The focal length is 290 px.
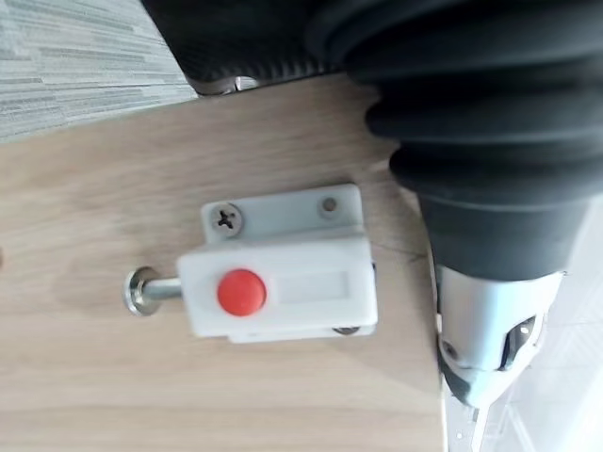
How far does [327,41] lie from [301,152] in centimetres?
3.1

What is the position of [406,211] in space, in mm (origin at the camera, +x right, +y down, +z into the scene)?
(32, -10, 96)

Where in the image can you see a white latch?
(278,287)

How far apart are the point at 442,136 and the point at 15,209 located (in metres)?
0.143

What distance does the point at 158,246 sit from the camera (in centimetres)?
10.6

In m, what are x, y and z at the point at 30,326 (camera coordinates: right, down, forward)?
(-0.110, 0.034, 0.118)

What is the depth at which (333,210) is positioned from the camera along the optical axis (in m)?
0.092

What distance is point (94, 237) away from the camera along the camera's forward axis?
4.24 inches

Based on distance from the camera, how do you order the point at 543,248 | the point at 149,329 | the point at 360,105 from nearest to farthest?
the point at 543,248 < the point at 360,105 < the point at 149,329

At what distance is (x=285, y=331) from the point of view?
0.083 m

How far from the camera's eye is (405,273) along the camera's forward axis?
0.101 meters

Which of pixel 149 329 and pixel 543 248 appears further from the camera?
pixel 149 329

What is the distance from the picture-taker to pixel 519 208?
0.064 m

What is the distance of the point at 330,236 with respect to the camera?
0.079 metres

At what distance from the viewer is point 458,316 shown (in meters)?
0.086

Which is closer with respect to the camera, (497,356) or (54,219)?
(497,356)

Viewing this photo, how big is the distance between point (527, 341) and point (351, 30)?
0.092 meters

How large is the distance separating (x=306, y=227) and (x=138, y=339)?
0.080 m
